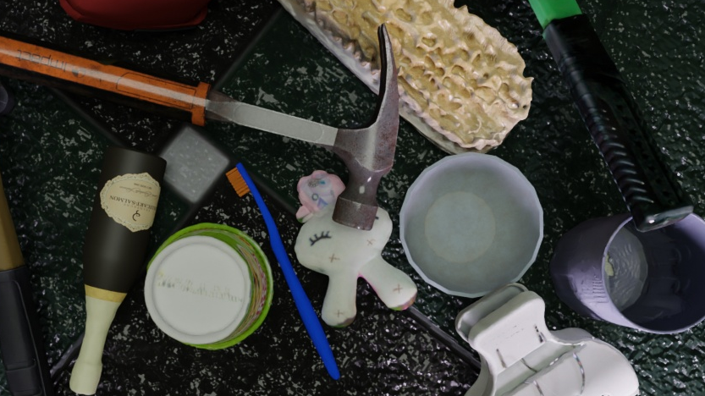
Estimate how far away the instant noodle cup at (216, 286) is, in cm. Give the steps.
Opposite edges: (144, 286), (274, 286)
True size: about 9.2 cm
Size in the image = 274 - 144 = 130 px
Focal length: about 780 px
Distance = focal length * true size / size in the image = 780 * 9.2 / 130 = 55.2 cm
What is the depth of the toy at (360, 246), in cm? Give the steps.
Opposite edges: (301, 177), (354, 320)
True size: about 11.5 cm
Size in the image = sqrt((354 - 301)^2 + (320 - 177)^2) = 153 px
Distance = focal length * true size / size in the image = 780 * 11.5 / 153 = 58.6 cm
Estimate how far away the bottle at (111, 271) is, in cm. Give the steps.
Opposite edges: (140, 152), (82, 395)
True size: about 18.7 cm
Size in the image = sqrt((140 - 82)^2 + (395 - 152)^2) = 250 px
Distance = focal length * true size / size in the image = 780 * 18.7 / 250 = 58.3 cm
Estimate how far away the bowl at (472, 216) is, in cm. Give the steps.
Opposite edges: (399, 224), (543, 224)
True size: about 10.9 cm
Size in the image = 543 - 399 = 144 px
Distance = focal length * true size / size in the image = 780 * 10.9 / 144 = 59.0 cm
